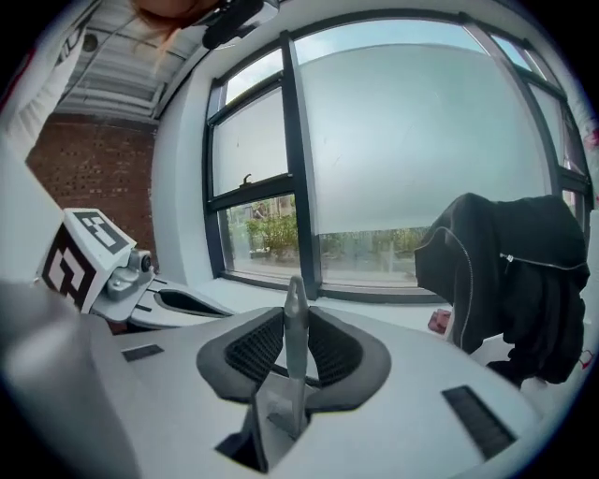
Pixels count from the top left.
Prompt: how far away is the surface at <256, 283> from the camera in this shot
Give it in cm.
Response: about 96.9 cm

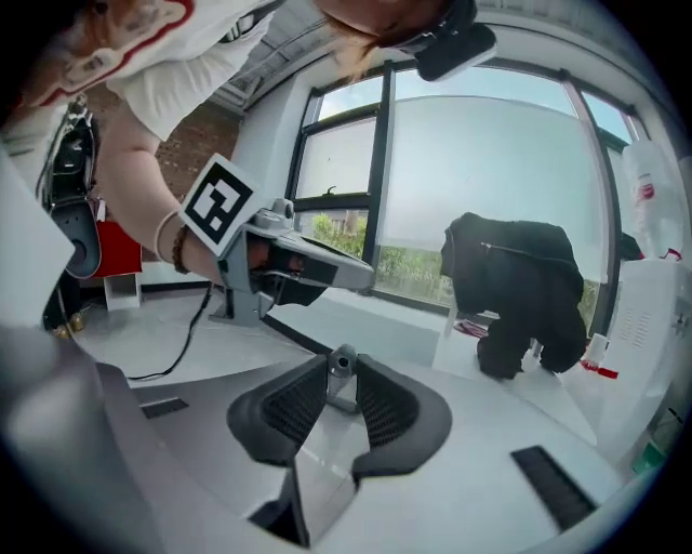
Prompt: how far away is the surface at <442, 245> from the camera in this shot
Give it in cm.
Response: about 91.8 cm

